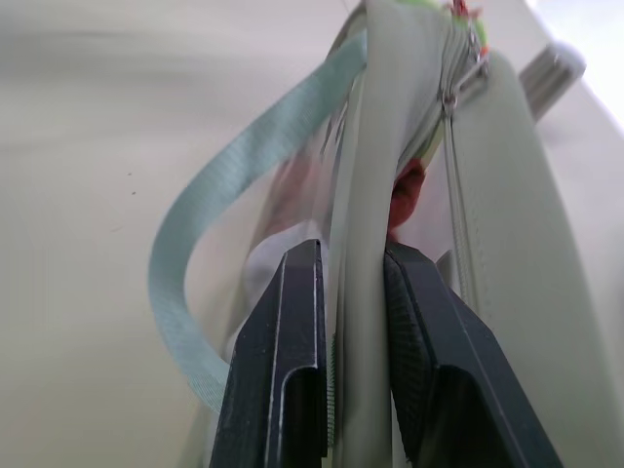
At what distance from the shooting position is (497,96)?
128mm

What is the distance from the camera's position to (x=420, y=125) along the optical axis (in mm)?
115

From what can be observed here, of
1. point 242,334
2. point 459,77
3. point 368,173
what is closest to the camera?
point 242,334

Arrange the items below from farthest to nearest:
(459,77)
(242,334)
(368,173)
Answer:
(459,77), (368,173), (242,334)

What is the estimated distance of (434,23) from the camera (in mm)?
125

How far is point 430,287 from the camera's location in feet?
0.231

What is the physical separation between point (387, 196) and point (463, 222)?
0.028m

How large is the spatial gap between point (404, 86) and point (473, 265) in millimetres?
53

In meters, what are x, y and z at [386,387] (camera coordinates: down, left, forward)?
(0.029, -0.015, 0.072)

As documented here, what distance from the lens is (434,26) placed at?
0.124 metres

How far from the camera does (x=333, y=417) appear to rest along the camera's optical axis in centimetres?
7.0

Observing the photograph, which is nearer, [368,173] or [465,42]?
[368,173]

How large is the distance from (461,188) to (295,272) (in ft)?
0.208

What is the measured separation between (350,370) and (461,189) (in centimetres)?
6.6

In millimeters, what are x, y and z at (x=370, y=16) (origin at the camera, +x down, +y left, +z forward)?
(-65, -19, 114)

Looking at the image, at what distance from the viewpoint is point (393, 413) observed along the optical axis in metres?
0.071

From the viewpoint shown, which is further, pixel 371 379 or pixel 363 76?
pixel 363 76

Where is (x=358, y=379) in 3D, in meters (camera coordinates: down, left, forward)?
(0.027, -0.010, 0.072)

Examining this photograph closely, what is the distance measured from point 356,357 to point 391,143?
0.175 ft

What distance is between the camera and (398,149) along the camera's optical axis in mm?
99

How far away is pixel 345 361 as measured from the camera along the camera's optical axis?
7.4cm

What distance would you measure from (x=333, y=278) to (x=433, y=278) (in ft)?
0.066
